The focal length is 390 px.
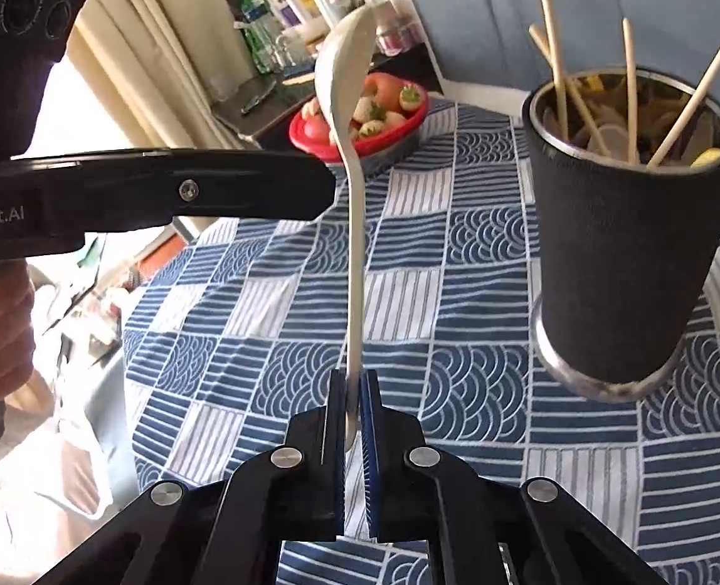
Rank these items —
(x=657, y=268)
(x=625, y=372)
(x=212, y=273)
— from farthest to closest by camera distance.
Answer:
(x=212, y=273) → (x=625, y=372) → (x=657, y=268)

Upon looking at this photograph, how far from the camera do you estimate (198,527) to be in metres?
0.065

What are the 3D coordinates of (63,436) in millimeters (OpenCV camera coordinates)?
(-812, 406, 777)

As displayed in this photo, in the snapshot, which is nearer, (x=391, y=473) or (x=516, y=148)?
(x=391, y=473)

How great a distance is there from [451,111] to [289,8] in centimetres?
57.7

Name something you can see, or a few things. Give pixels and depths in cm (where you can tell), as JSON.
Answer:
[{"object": "white spoon", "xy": [353, 219]}, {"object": "holder", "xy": [626, 244], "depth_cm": 12.4}]

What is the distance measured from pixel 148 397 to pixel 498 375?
1.152ft

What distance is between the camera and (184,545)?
0.191 feet

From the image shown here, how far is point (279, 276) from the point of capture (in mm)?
408

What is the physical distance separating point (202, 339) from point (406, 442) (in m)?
0.354

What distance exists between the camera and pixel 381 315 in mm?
321

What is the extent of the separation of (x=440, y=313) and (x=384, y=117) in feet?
0.831

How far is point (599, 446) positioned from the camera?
18.5cm

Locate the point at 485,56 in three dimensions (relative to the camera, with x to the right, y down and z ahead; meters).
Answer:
(0.194, -0.356, 0.485)

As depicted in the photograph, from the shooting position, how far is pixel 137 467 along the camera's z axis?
307 millimetres

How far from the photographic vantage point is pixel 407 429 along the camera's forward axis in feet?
0.310

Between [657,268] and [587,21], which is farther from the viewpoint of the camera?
[587,21]

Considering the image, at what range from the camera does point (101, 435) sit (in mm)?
769
